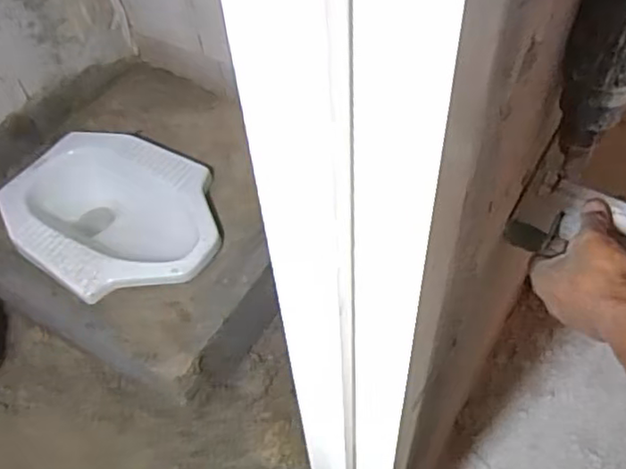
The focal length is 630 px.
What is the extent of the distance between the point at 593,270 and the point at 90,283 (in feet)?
3.385

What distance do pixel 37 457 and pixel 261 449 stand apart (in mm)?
452

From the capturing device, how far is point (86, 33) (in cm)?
157.3

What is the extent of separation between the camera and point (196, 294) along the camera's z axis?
127.4cm

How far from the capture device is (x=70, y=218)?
153.3 centimetres

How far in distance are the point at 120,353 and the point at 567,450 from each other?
0.841 metres

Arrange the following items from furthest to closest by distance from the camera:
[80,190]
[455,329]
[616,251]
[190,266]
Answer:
[80,190]
[190,266]
[455,329]
[616,251]

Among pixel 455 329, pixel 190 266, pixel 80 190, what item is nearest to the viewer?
pixel 455 329

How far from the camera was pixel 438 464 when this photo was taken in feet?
3.636

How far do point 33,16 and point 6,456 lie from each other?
0.946 metres

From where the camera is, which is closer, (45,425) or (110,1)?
(45,425)

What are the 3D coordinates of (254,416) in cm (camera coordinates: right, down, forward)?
(-12.5, 38.6, 133.6)

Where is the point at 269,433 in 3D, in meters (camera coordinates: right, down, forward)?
(-0.091, 0.415, 1.314)

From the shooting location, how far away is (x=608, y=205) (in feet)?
1.696

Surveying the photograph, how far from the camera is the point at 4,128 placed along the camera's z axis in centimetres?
144.8

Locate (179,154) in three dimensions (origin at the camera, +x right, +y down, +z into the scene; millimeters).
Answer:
(-307, -185, 1462)

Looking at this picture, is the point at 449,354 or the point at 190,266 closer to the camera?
the point at 449,354

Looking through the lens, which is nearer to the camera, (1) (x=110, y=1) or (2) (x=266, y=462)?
(2) (x=266, y=462)

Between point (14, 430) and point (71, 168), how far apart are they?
0.581 meters

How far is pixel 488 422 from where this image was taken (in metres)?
1.154

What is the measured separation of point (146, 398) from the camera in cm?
137.2

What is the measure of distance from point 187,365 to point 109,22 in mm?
922

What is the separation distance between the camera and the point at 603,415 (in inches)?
45.00
